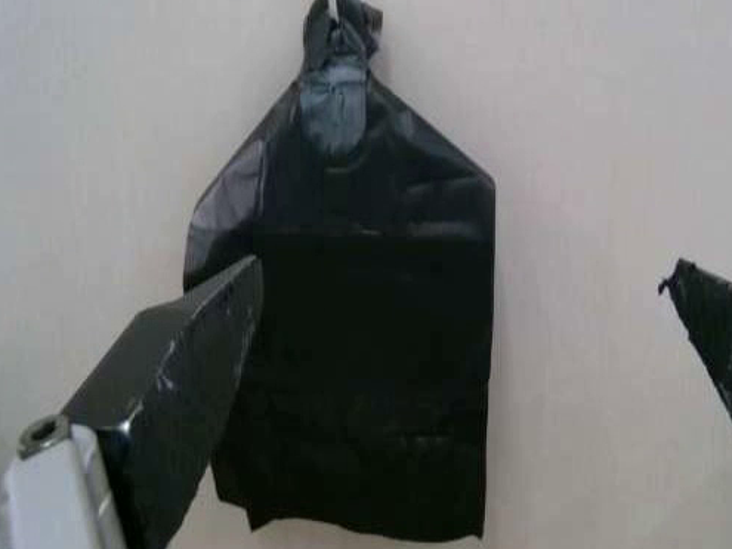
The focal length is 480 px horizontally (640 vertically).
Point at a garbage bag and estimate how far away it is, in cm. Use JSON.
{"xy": [357, 423], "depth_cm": 49.8}
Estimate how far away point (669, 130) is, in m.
0.455
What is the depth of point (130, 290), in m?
0.548
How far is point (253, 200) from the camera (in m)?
0.460
